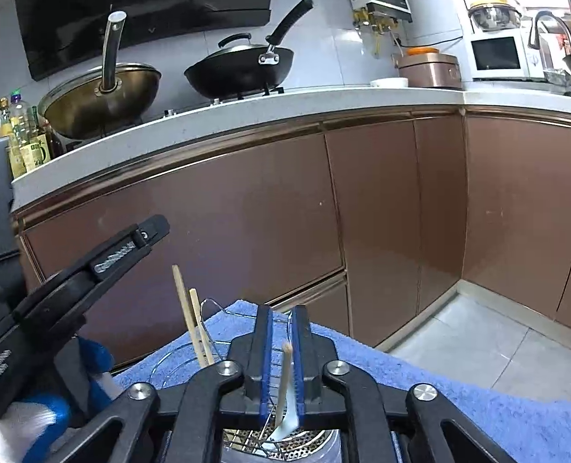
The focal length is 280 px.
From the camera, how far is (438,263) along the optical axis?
837mm

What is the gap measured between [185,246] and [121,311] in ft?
0.539

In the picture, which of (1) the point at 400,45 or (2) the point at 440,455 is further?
(1) the point at 400,45

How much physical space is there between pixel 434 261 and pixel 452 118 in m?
0.462

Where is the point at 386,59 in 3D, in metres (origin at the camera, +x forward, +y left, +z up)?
(1.219, -0.532, 0.908)

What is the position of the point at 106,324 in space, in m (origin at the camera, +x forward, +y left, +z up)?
(0.397, 0.309, -0.159)

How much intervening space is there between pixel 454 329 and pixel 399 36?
1505 mm

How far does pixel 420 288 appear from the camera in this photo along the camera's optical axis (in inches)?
32.22

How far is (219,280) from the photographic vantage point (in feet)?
1.589

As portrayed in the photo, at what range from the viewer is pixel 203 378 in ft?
0.236

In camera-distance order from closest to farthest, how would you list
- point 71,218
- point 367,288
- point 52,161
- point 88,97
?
1. point 52,161
2. point 71,218
3. point 88,97
4. point 367,288

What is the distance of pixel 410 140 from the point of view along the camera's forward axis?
635 millimetres

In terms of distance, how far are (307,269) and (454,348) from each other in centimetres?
66.9

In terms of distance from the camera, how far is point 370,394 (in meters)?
0.065

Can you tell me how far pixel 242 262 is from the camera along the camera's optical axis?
49.7 centimetres

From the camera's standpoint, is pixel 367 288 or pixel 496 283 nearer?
pixel 367 288

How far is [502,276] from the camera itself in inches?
30.97

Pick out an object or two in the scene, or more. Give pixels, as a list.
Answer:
- wire rack (279, 446)
- spoon (285, 390)
